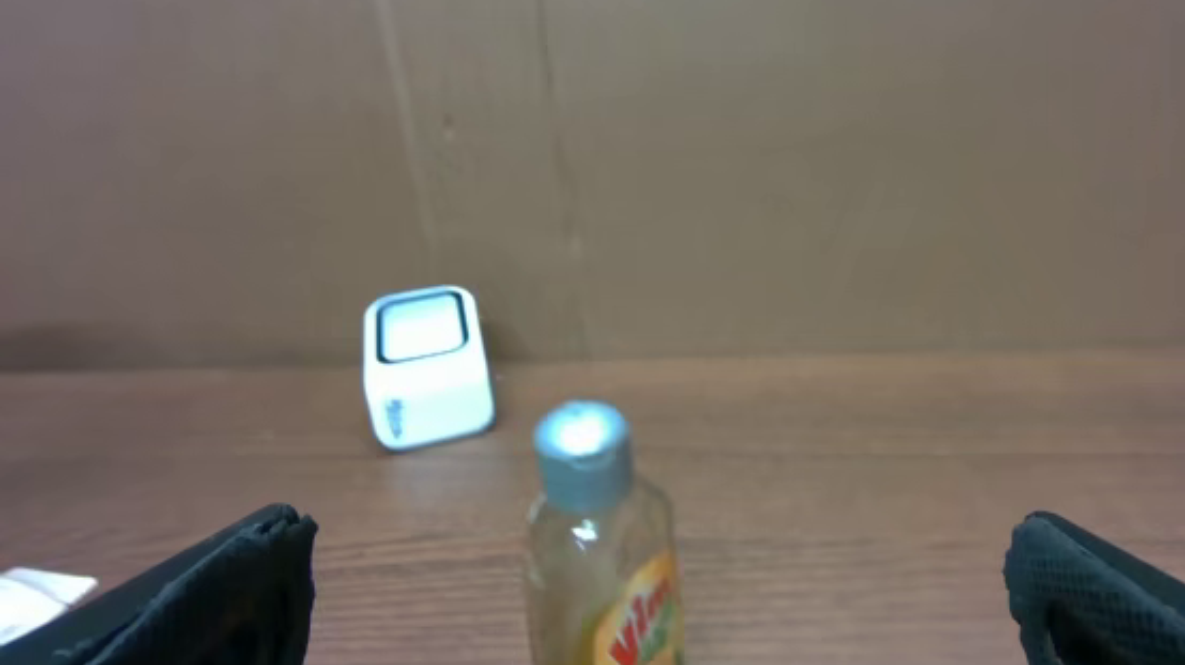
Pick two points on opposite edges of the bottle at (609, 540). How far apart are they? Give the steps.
Real size ≈ 5.0 cm
Opposite edges: (530, 543), (673, 538)
Size in the image = sqrt((673 - 530)^2 + (543 - 538)^2) = 143 px
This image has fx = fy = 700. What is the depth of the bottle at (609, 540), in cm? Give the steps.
Depth = focal length * real size / size in the image = 700 * 5.0 / 143 = 24.5 cm
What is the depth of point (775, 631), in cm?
34.2
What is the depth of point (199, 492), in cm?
50.4
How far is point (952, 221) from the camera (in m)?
0.584
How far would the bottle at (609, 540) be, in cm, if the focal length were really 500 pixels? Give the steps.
Depth = focal length * real size / size in the image = 500 * 5.0 / 143 = 17.5 cm
